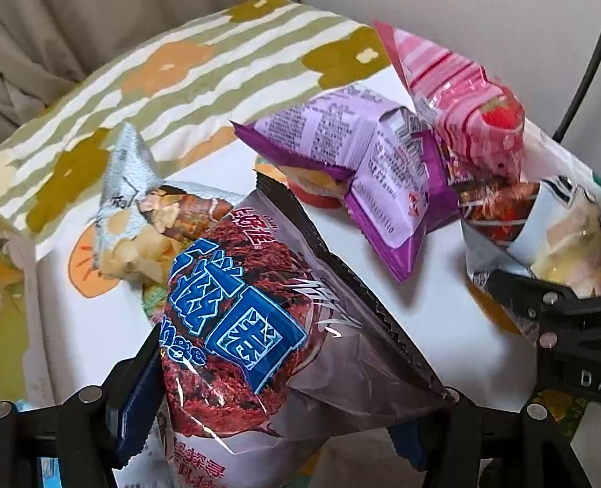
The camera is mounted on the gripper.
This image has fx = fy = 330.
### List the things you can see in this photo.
Several shiny snack bags, black gripper parts, a white surface and a striped cloth with a flower pattern are in view.

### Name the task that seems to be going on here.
Picking up or sorting snack bags

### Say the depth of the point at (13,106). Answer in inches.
The depth is 30.7 in.

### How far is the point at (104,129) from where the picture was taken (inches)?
Around 25.9 in.

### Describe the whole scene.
Black gripper parts are in the foreground, around a shiny snack bag with blue lettering. Other packets, including a purple one and a pink striped one, lie on a white surface behind it. Beyond them is a cloth with green and white stripes and large flowers, next to a plain grey area.

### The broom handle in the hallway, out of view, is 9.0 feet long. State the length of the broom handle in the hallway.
The broom handle in the hallway is 9.0 feet long.

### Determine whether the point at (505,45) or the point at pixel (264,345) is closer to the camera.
the point at pixel (264,345)

